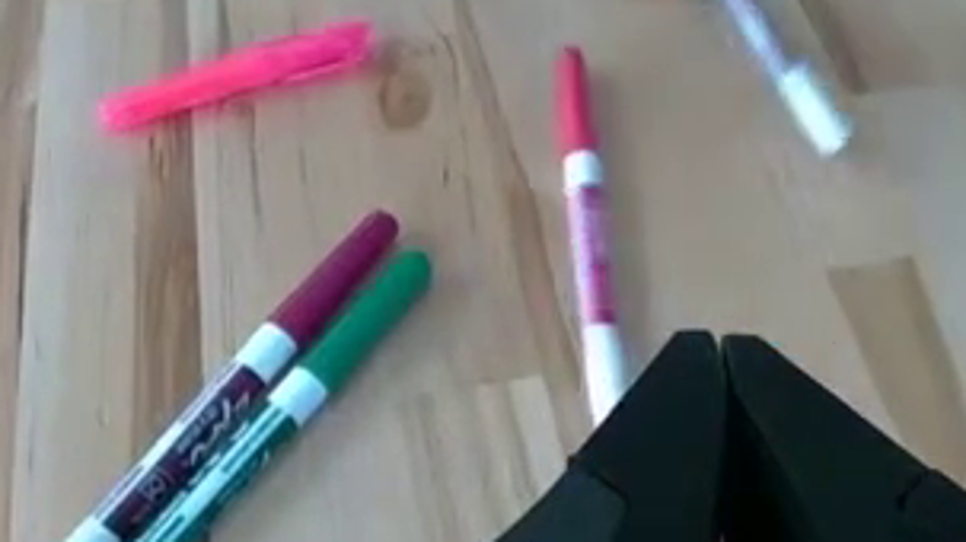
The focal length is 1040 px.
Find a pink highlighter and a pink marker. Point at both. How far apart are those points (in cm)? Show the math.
Pink highlighter: pixel (317, 55), depth ≈ 33.4 cm
Pink marker: pixel (585, 253), depth ≈ 30.5 cm
Difference across the image ≈ 10.8 cm
Depth difference = 33.4 - 30.5 = 2.9 cm
Straight-line distance = √(difference across the image² + depth difference²) = √(10.8² + 2.9²) = 11.2 cm
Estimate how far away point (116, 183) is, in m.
0.30
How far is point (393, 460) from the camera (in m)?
0.26
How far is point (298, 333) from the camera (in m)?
0.27
